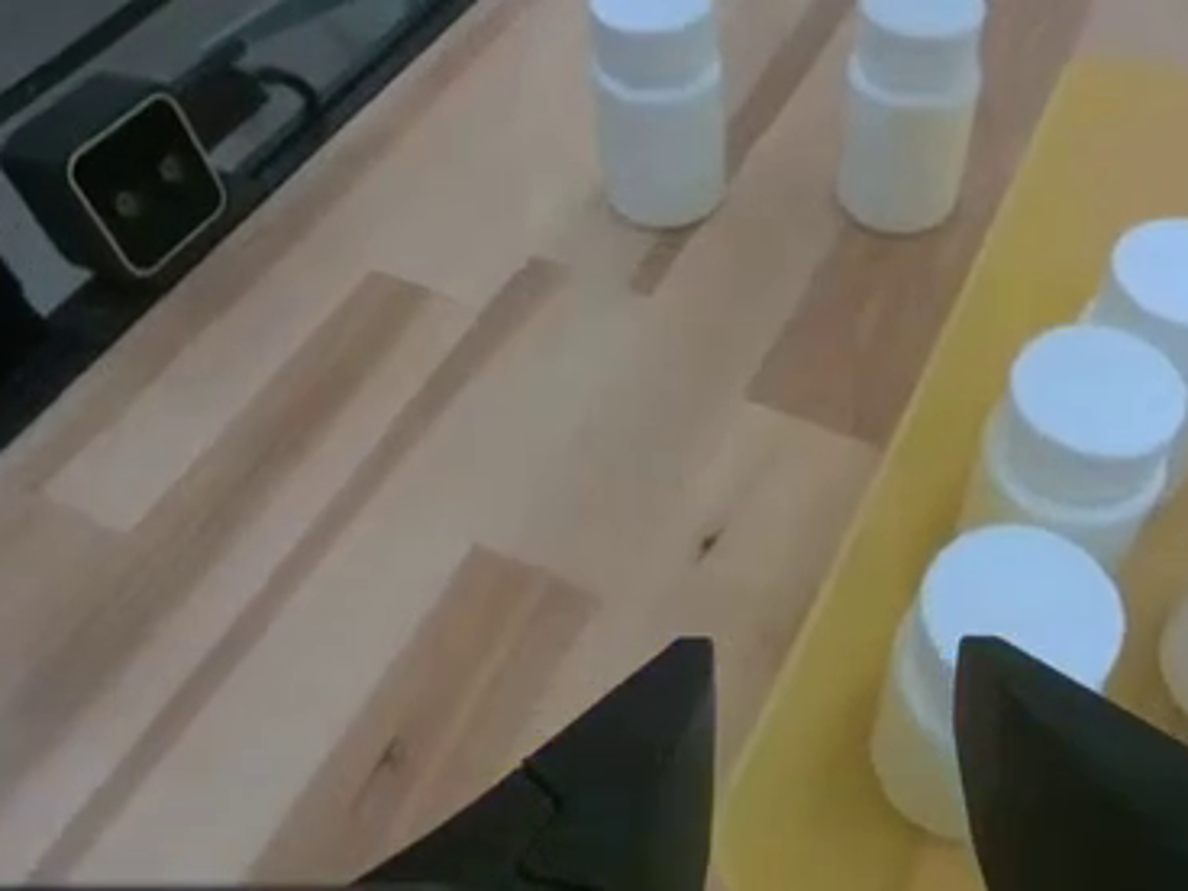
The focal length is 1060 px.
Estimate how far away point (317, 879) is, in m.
0.228
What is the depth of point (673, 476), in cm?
28.9
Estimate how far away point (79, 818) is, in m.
0.236
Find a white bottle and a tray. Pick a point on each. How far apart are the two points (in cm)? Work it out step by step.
White bottle: at (915, 75), depth ≈ 29.9 cm
Tray: at (1160, 140), depth ≈ 29.6 cm
Offset across the image ≈ 7.2 cm
Depth offset = 29.9 − 29.6 = 0.3 cm
Total distance = √(offset across the image² + depth offset²) = √(7.2² + 0.3²) = 7.2 cm
